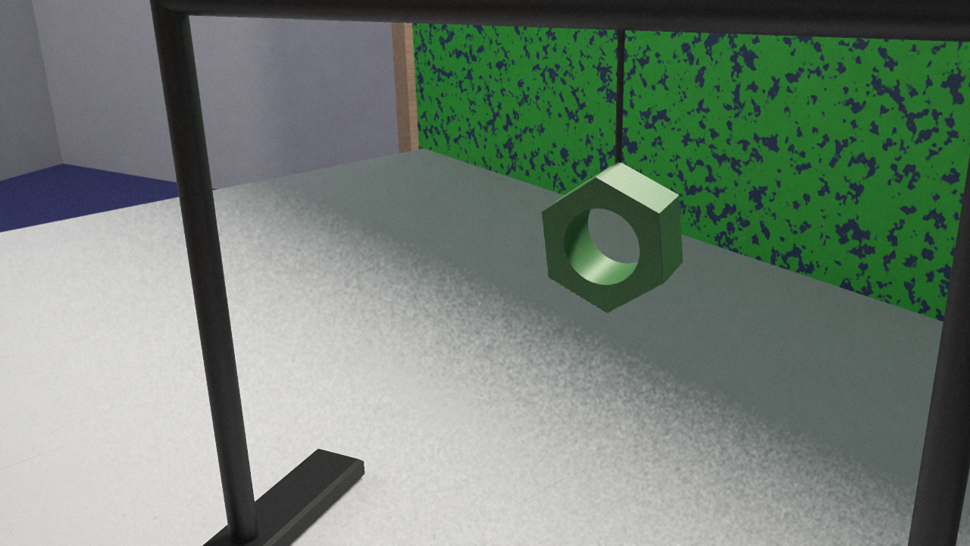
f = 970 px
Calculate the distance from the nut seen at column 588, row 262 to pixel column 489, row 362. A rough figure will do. 13 in
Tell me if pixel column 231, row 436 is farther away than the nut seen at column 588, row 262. yes
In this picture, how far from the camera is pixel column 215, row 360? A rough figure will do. 16 in
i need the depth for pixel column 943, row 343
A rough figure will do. 11 in
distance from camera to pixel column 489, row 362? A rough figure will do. 25 in
